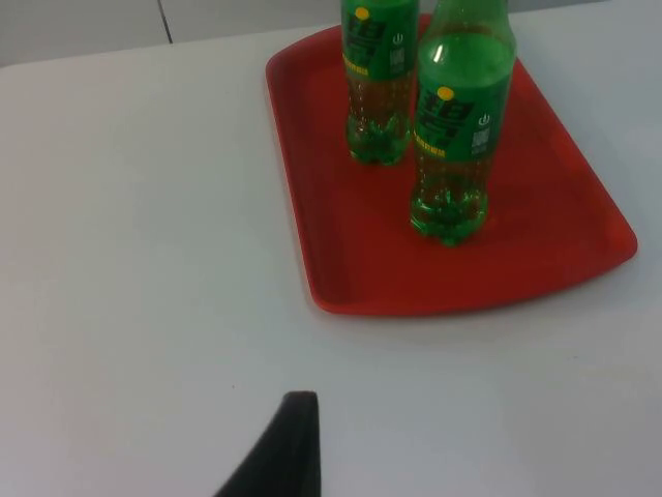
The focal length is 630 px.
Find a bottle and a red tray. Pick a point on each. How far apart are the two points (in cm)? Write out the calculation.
Bottle: at (468, 49), depth ≈ 38.3 cm
Red tray: at (554, 232), depth ≈ 51.6 cm
Gap across the image ≈ 14.3 cm
Depth gap = 51.6 − 38.3 = 13.3 cm
Straight-line distance = √(gap across the image² + depth gap²) = √(14.3² + 13.3²) = 19.5 cm
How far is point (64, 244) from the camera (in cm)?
53.3
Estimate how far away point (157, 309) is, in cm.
48.6
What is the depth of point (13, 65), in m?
0.711
